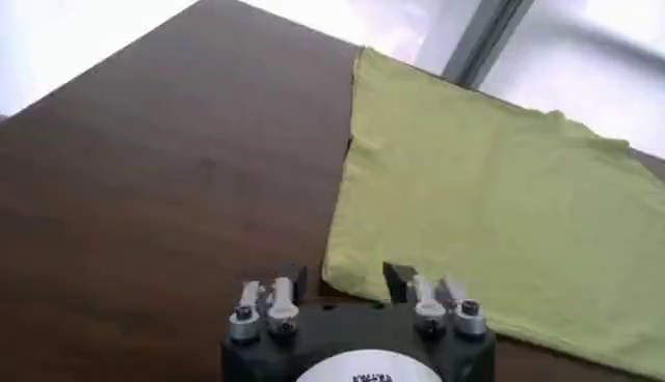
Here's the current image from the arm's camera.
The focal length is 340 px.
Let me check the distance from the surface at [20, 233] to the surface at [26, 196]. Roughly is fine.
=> 0.03 m
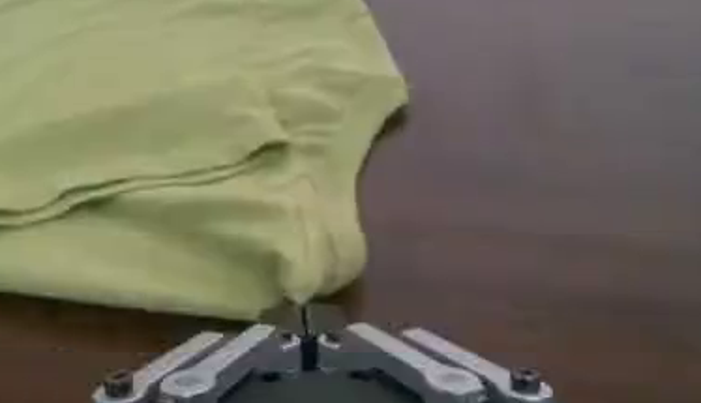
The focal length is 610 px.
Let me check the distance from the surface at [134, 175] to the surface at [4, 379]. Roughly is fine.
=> 0.11 m
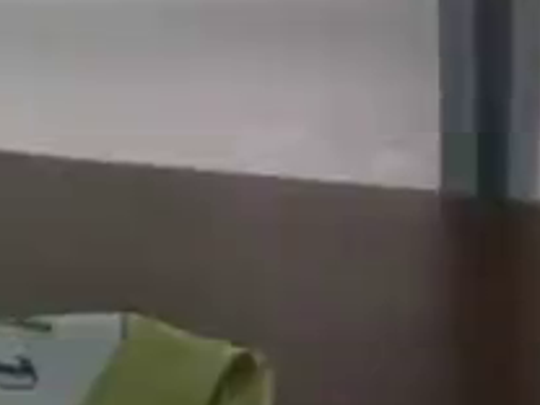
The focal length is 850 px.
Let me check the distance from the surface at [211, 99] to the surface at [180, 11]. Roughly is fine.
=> 0.09 m
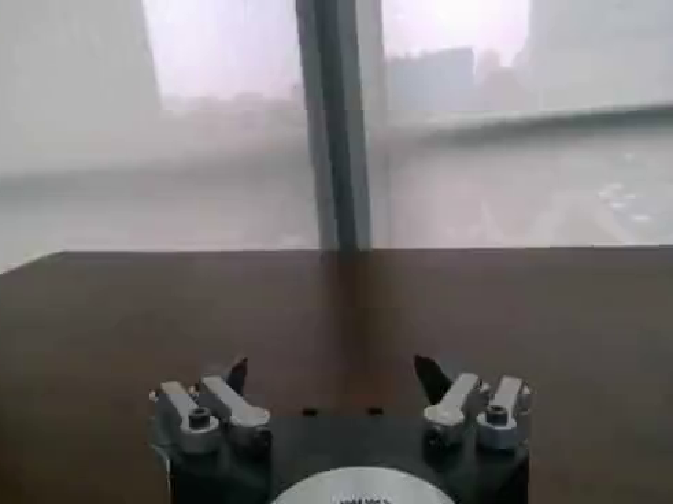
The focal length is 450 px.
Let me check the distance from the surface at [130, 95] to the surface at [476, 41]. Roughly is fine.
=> 0.62 m
